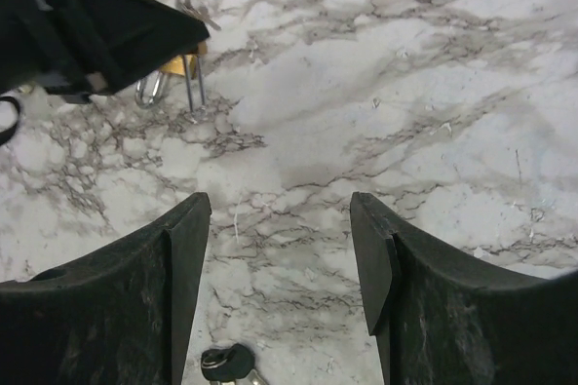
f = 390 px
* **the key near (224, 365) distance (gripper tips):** 8.4 in
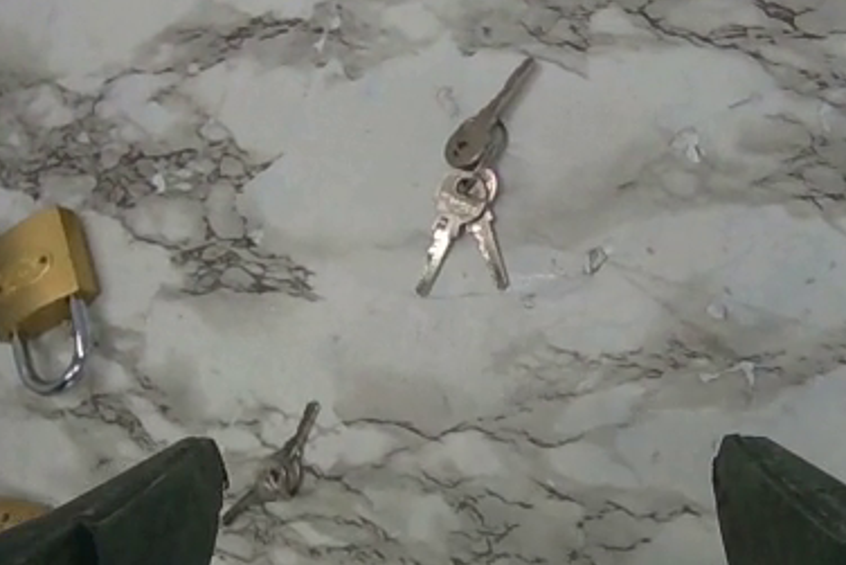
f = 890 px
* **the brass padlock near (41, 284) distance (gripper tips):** 10.6 in
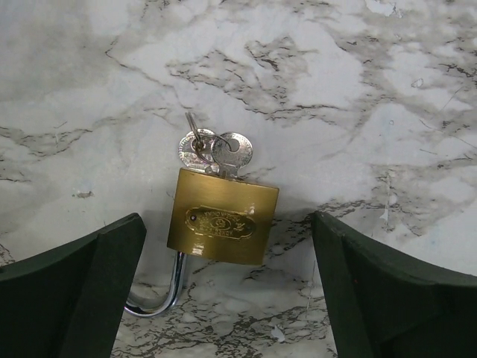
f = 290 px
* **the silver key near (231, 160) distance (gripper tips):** 1.2 in
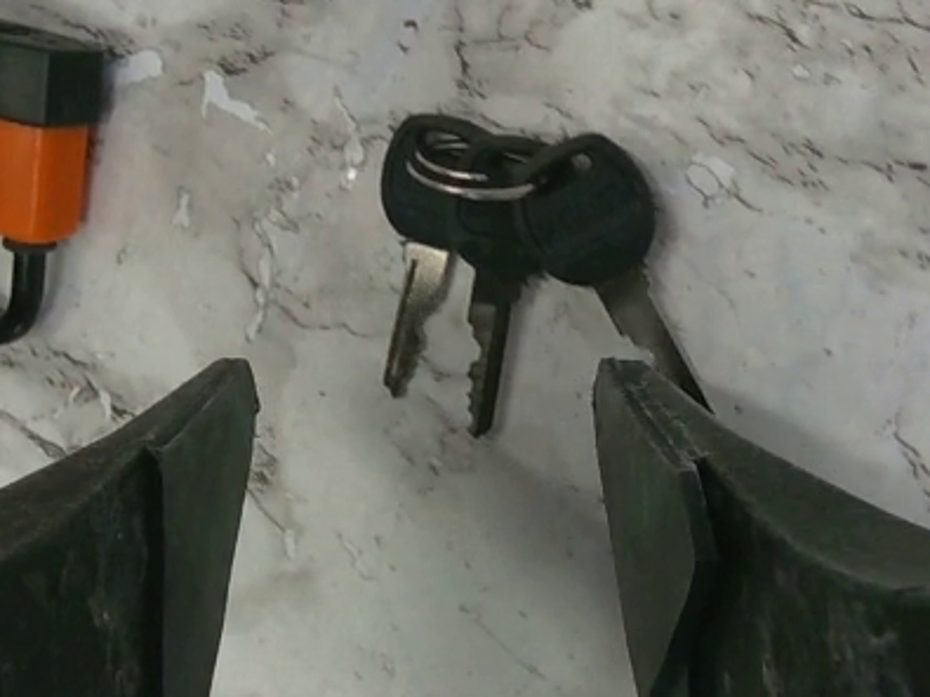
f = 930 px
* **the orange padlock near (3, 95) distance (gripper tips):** 4.1 in
